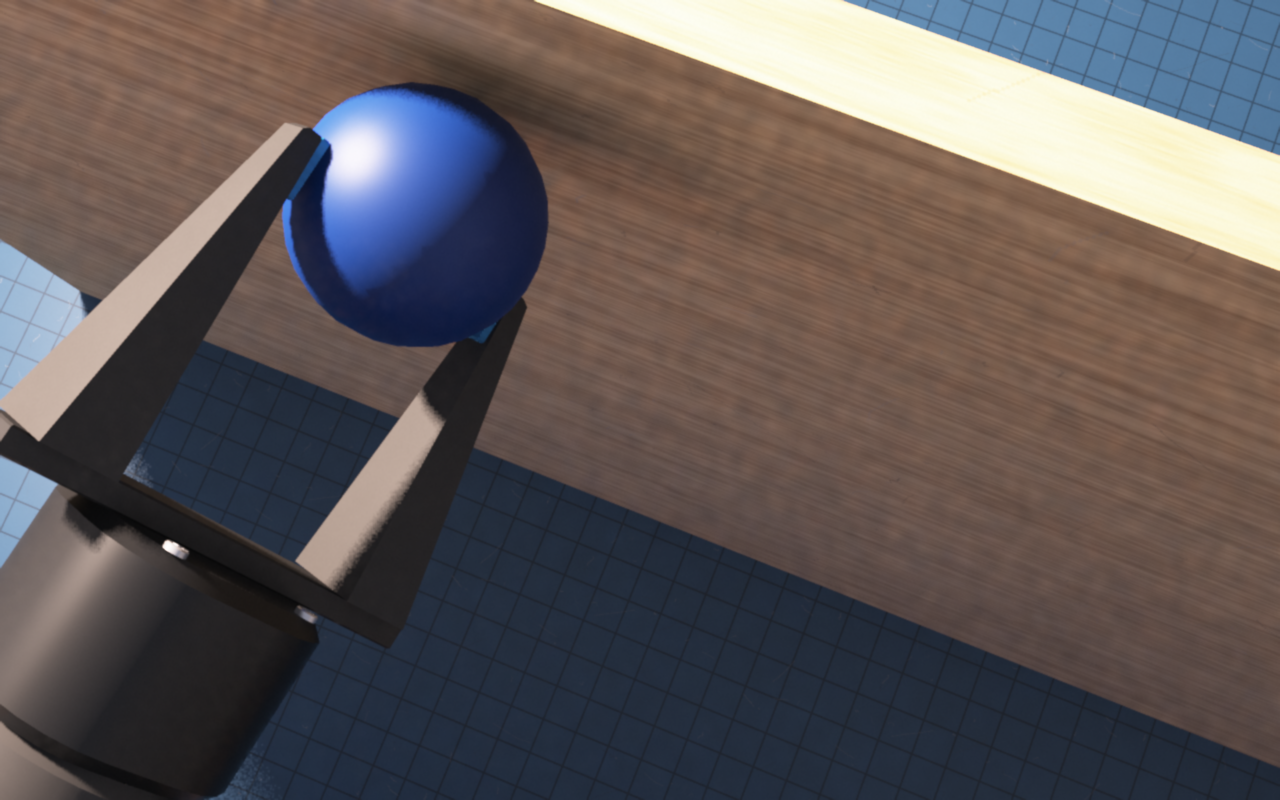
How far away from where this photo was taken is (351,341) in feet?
2.647

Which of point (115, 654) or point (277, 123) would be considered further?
point (277, 123)

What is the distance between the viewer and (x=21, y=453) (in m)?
0.272

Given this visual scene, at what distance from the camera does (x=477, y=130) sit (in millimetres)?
301

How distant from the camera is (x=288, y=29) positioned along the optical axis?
0.341 metres

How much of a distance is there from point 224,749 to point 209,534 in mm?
43

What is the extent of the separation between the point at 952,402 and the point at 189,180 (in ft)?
0.989

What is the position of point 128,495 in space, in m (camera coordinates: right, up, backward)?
(-0.100, -0.019, -0.288)

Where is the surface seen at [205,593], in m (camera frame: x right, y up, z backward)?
(-0.083, -0.037, -0.282)

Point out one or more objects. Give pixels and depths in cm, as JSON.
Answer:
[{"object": "ball", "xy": [418, 216], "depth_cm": 29.2}]

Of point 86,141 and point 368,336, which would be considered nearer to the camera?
point 368,336

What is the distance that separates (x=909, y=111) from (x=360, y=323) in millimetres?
121

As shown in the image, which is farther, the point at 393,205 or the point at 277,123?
the point at 277,123

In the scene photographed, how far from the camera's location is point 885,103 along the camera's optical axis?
0.265 m

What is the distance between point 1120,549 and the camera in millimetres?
536

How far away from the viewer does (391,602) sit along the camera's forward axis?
32.9 centimetres

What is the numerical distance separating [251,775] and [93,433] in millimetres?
847

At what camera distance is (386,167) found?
0.958 ft
